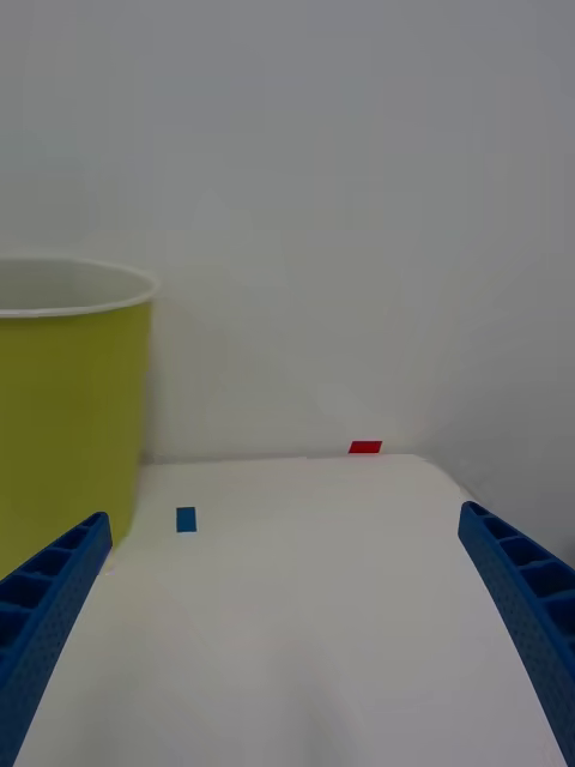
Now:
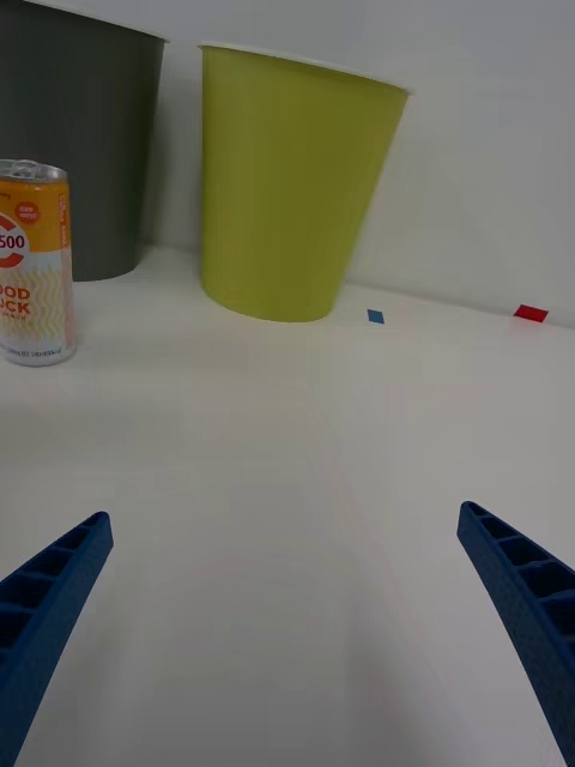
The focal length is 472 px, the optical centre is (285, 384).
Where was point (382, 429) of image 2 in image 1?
out of view
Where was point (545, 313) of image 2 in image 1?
[379, 443]
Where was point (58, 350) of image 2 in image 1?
out of view
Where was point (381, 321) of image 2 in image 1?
[193, 527]
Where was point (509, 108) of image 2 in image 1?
[284, 264]
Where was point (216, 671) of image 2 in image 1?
out of view
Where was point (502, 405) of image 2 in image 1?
[338, 643]
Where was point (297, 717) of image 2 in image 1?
out of view
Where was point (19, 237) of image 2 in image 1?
out of view
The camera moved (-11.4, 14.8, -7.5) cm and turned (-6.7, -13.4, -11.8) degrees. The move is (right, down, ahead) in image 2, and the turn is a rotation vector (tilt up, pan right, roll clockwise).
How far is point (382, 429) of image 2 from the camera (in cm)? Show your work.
In image 1: out of view, so can't triangulate
Depth by eye ≈ 36.5 cm
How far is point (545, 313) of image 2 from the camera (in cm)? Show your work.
In image 1: (379, 443)
Lens distortion: small
With the camera's turn undone = (379, 443) rotated by (6.7, 13.4, 11.8) degrees = (490, 421)
Parallax in y = 421 - 313 = 108 px
Pixels from centre = 421 - 384 = 37 px
Depth = (focal length * move down - pixels from centre * move ahead) / parallax = (472 * 14.8 - 37 * (-7.5)) / 108 = (6985.6 - (-277.5)) / 108 = 7263.1 / 108 = 67.3 cm
